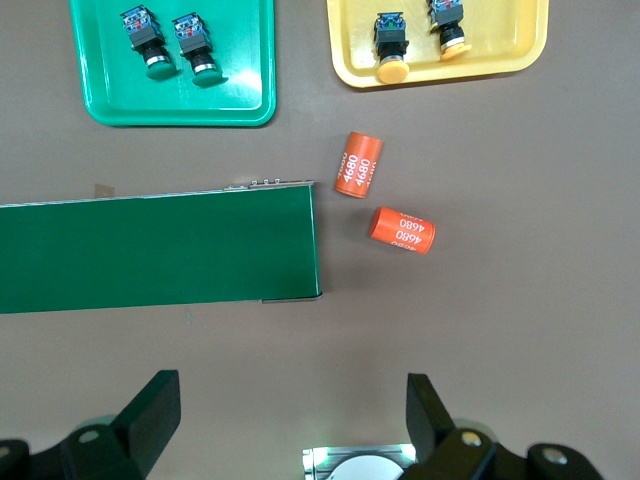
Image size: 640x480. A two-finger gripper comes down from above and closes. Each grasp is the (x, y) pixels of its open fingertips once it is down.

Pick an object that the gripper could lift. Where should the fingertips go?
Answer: [[393, 248], [408, 207]]

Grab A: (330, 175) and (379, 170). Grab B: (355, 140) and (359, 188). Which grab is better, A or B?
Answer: A

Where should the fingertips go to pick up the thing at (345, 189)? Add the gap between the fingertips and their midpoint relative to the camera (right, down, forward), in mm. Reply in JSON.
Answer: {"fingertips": [[334, 157], [379, 172]], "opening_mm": 66, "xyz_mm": [48, -106, 537]}

